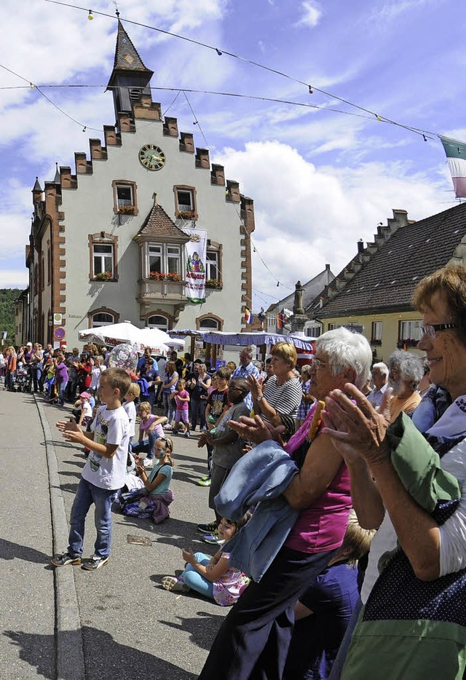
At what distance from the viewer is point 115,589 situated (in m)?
4.65

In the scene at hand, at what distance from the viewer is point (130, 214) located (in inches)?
1225

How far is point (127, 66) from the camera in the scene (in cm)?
3506

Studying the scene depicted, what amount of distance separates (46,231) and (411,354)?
3217 centimetres

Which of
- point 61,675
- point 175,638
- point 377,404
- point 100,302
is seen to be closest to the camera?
point 61,675

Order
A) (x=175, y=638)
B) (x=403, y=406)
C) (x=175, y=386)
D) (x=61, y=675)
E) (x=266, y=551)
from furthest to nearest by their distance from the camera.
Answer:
1. (x=175, y=386)
2. (x=403, y=406)
3. (x=175, y=638)
4. (x=61, y=675)
5. (x=266, y=551)

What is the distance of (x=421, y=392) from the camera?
486 centimetres

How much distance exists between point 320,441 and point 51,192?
30.3 metres

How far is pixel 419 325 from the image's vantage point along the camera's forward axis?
6.47 ft

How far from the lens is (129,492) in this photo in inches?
282

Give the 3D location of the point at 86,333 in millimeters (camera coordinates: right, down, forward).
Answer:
(-5254, -222, 21078)

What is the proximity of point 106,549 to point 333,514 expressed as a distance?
301cm

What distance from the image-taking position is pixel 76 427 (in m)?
4.87

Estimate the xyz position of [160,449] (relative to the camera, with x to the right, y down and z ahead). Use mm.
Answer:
(-900, 1361, 7312)

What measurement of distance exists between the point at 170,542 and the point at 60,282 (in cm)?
2579

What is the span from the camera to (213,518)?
7.15 meters

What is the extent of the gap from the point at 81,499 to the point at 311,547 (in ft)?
9.62

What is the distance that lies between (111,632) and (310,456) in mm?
2325

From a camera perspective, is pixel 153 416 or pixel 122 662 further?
pixel 153 416

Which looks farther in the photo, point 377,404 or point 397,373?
point 377,404

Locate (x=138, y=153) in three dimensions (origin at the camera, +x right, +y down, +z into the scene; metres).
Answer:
(-5.03, -9.95, 31.38)

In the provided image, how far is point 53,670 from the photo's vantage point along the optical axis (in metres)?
3.44

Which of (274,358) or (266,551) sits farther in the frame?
(274,358)
